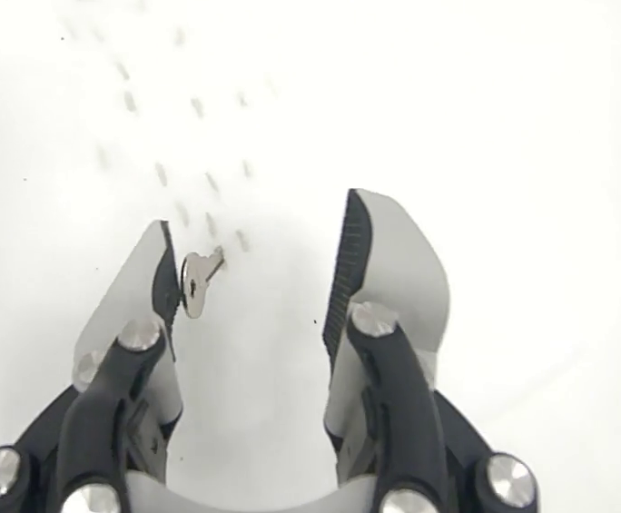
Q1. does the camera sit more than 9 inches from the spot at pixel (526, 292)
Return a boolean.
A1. False

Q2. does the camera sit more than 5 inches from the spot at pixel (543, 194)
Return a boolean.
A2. True

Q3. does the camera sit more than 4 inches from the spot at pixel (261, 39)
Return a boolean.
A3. True

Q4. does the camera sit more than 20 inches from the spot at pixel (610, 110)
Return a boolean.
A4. False

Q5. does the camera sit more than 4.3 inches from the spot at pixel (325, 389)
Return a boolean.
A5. True

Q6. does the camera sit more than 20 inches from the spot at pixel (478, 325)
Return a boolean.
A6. False

